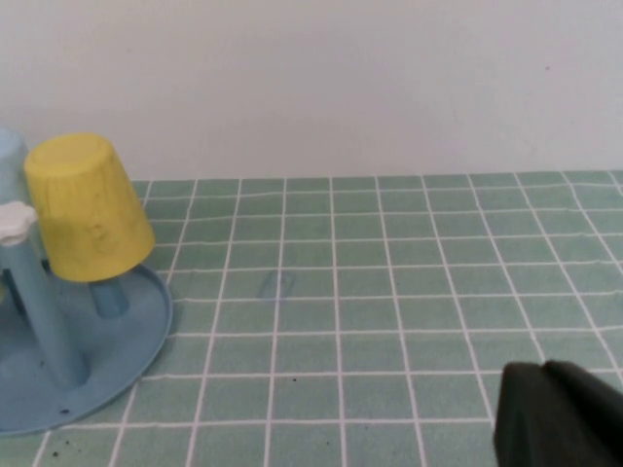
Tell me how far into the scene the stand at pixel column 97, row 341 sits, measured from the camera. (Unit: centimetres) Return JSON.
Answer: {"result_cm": 43.4}
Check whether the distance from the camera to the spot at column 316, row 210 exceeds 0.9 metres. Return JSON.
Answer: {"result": false}
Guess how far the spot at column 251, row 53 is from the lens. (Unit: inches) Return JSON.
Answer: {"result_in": 20.9}
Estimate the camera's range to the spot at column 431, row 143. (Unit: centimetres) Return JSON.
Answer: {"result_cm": 58.4}
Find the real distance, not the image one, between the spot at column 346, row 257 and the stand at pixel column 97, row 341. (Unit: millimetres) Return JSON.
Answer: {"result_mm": 210}
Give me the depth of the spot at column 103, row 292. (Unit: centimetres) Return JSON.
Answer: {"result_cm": 43.7}
